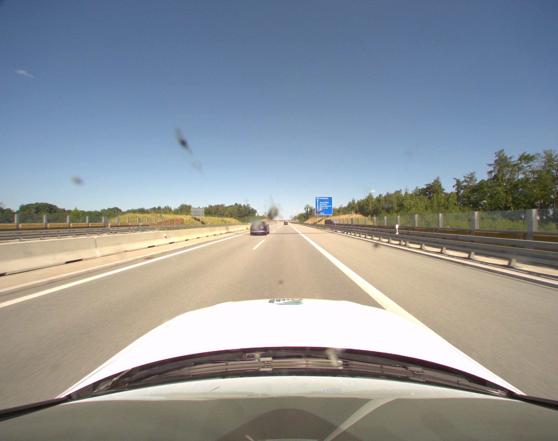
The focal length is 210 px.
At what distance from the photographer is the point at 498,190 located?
68.0 meters

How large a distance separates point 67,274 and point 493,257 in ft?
45.4

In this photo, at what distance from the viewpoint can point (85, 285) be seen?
16.9ft

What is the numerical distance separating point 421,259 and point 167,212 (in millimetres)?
63098

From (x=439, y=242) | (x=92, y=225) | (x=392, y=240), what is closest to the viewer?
(x=439, y=242)

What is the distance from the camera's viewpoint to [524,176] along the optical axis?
59959 mm

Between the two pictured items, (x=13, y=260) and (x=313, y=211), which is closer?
(x=13, y=260)

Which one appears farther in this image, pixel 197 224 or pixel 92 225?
pixel 197 224

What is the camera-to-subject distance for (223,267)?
702 cm

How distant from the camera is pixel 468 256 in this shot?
762cm

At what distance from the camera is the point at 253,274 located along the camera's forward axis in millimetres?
6018

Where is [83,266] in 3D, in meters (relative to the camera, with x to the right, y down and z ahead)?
(-6.50, 1.50, 6.80)

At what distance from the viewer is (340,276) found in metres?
5.73

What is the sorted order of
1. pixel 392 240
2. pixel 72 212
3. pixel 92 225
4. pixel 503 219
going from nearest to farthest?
pixel 392 240 → pixel 92 225 → pixel 72 212 → pixel 503 219

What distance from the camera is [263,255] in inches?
369

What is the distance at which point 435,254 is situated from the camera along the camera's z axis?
8.41 m

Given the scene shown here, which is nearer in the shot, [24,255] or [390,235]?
[24,255]

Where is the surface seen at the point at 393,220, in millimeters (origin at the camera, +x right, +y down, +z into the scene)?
(32640, 402, 61642)

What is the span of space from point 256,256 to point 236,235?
14.9 metres

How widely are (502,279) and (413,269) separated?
1857mm

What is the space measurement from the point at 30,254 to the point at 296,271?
306 inches

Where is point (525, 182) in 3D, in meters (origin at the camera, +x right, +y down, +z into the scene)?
(69.02, -10.22, 59.39)

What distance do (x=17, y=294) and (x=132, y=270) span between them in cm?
236
